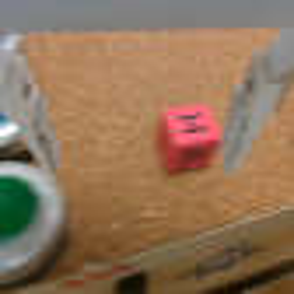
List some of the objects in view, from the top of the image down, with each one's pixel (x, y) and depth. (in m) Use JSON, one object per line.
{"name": "red letter cube", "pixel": [187, 138], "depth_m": 0.251}
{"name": "green push button", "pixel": [19, 204], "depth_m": 0.200}

